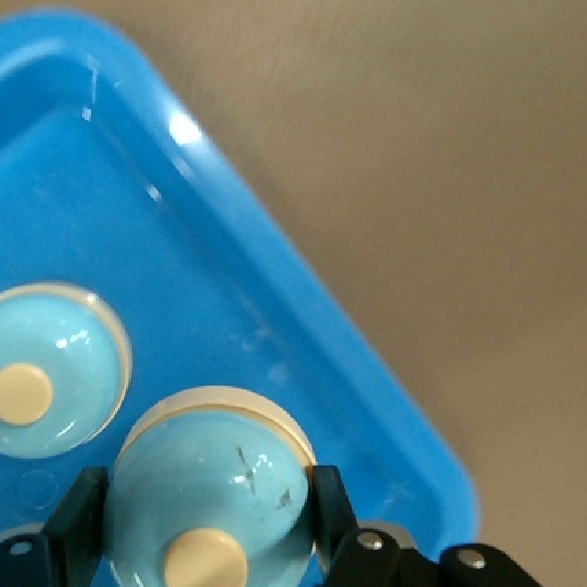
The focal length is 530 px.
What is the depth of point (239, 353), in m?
0.220
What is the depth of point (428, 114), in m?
0.222
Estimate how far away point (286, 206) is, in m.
0.218
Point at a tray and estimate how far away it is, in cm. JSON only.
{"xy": [352, 362], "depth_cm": 19.6}
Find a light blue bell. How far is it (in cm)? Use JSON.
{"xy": [208, 512], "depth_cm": 12.6}
